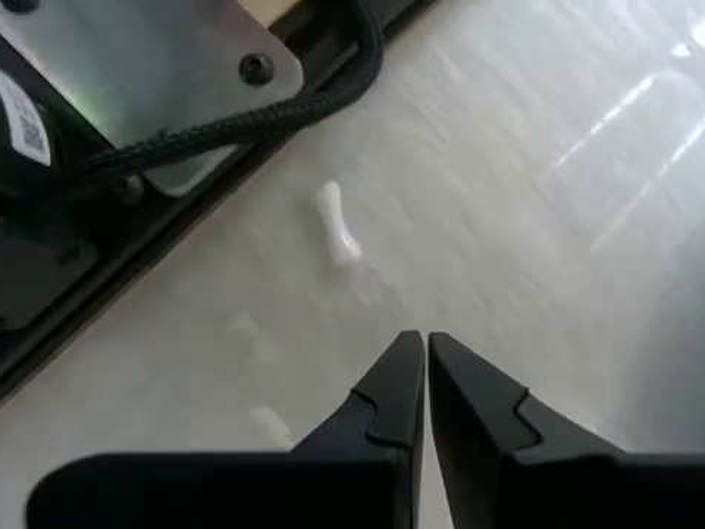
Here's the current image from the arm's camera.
Is the spot at pixel (x=485, y=69) or the spot at pixel (x=56, y=274) the nearer one?
A. the spot at pixel (x=485, y=69)
B. the spot at pixel (x=56, y=274)
B

I want to know how far the spot at pixel (x=498, y=259) is from the spot at pixel (x=485, y=69).
A. 6.4 cm
B. 13.8 cm
A

Checking: how far is the spot at pixel (x=184, y=362) from the spot at pixel (x=306, y=141)?
A. 7.8 cm
B. 19.2 cm
C. 12.2 cm
A

Say the depth of the spot at pixel (x=306, y=141).
A. 3.8 cm
B. 7.7 cm
C. 30.7 cm
D. 15.4 cm
D

Camera distance of the spot at pixel (x=184, y=362)?
A. 6.9 cm
B. 14.8 cm
B

